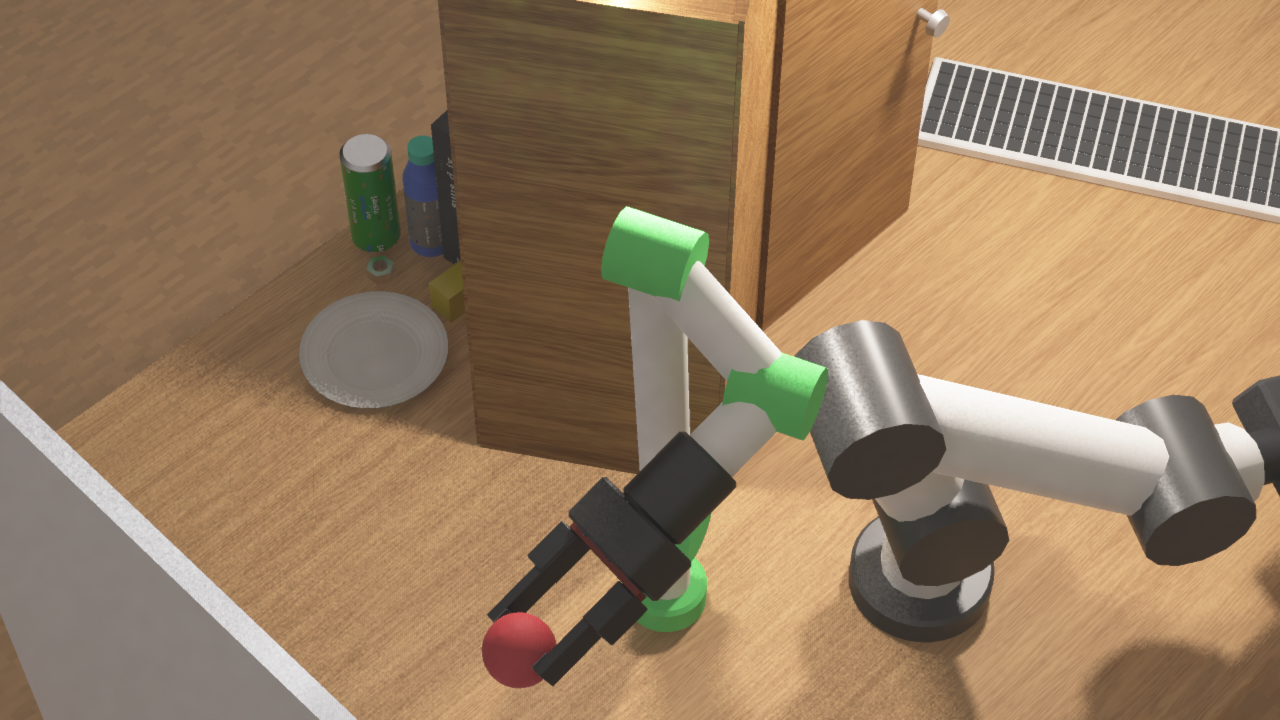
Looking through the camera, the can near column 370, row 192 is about 2.4 m away.
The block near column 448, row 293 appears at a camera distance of 2.4 m.
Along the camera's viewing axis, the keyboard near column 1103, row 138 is 2.5 m out.
